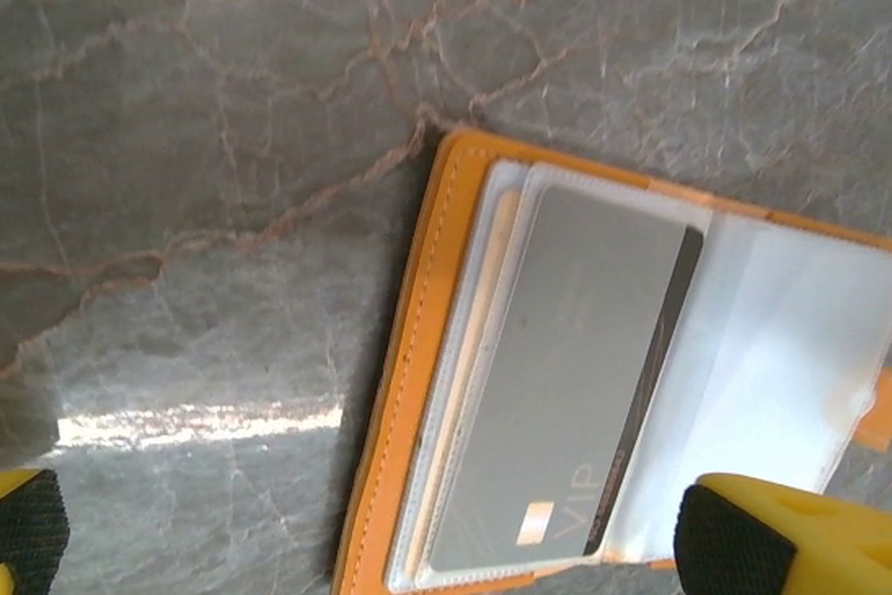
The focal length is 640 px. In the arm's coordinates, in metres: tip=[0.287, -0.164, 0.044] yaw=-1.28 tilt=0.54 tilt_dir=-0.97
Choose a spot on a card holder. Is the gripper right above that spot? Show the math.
Card holder: at (408, 555)
Going straight down, the gripper lands at: (282, 402)
Offset right in the picture ≈ 0.023 m
Offset up in the picture ≈ -0.038 m
Picture right, in the arm's axes = (cos(yaw), sin(yaw)) = (cos(-1.28), sin(-1.28)) = (0.287, -0.958)
Picture up, in the arm's axes = (-sin(yaw), cos(yaw)) = (0.958, 0.287)
Move = offset right × picture right + offset up × picture up = 0.023 × (0.287, -0.958) + (-0.038) × (0.958, 0.287) = (-0.030, -0.033) m
New position = tip + move = (0.287, -0.164) + (-0.030, -0.033) = (0.257, -0.197) m
Length of the move = √((-0.030)² + (-0.033)²) = 0.045 m
Lined up (within 0.02 m)? 0.045 ≥ 0.02, so no
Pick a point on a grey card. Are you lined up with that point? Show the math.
Grey card: at (600, 287)
Going straight down, the gripper lands at: (282, 402)
Offset right in the picture ≈ 0.071 m
Offset up in the picture ≈ 0.013 m
Picture right, in the arm's axes = (cos(yaw), sin(yaw)) = (cos(-1.28), sin(-1.28)) = (0.287, -0.958)
Picture up, in the arm's axes = (-sin(yaw), cos(yaw)) = (0.958, 0.287)
Move = offset right × picture right + offset up × picture up = 0.071 × (0.287, -0.958) + 0.013 × (0.958, 0.287) = (0.033, -0.064) m
New position = tip + move = (0.287, -0.164) + (0.033, -0.064) = (0.320, -0.228) m
Length of the move = √(0.033² + (-0.064)²) = 0.072 m
Lined up (within 0.02 m)? 0.072 ≥ 0.02, so no
